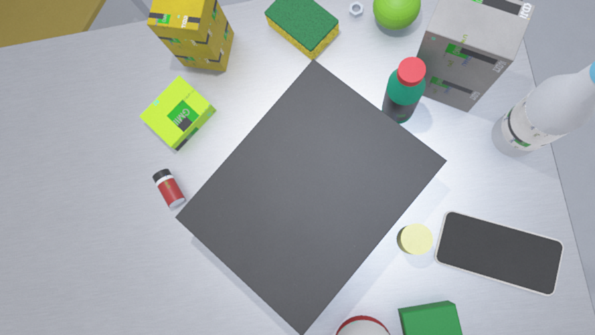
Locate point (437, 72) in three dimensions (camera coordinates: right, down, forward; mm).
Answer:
(170, -115, 524)

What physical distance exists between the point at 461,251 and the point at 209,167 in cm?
36.2

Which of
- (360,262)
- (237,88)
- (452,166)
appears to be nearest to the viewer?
(360,262)

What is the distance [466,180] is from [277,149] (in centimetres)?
26.2

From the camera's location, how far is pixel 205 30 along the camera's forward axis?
548 mm

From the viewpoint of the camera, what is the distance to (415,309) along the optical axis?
528mm

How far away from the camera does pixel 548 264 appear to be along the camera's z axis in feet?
1.778

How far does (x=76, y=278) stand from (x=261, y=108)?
36.0cm

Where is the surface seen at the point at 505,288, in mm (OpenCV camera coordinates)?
(266, 154, 550)

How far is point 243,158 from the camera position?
20.67 inches

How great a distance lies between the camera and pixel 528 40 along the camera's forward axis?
155.4cm

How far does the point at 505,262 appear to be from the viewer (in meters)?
0.548

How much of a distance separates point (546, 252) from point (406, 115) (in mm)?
246

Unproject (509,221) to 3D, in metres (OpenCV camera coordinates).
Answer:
(0.278, 0.070, 0.565)

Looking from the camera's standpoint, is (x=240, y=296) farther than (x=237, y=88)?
No

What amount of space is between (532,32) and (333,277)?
1.475m

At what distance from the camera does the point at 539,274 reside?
541mm

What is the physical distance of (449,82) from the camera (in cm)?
53.2

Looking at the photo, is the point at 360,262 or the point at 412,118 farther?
the point at 412,118

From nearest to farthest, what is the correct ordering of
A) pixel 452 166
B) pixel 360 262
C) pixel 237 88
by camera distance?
pixel 360 262 → pixel 452 166 → pixel 237 88

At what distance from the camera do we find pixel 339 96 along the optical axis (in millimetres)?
526

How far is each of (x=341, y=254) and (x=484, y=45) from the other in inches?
10.57

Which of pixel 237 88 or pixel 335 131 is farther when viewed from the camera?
pixel 237 88
